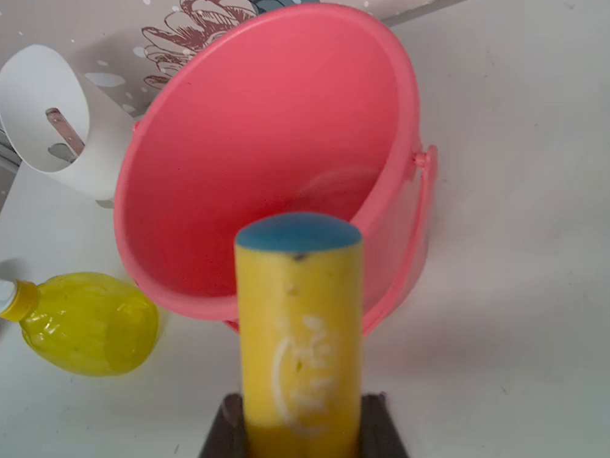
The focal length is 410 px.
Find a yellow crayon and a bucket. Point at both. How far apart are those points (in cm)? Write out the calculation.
Yellow crayon: pixel (299, 252), depth: about 7.1 cm
Bucket: pixel (283, 127), depth: about 36.7 cm
Offset across the image: about 6.0 cm
Depth offset = 36.7 - 7.1 = 29.6 cm
Distance = sqrt(offset across the image^2 + depth offset^2) = sqrt(6.0^2 + 29.6^2) = 30.2 cm
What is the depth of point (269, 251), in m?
0.073
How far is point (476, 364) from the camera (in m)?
0.308
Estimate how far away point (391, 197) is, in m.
0.196
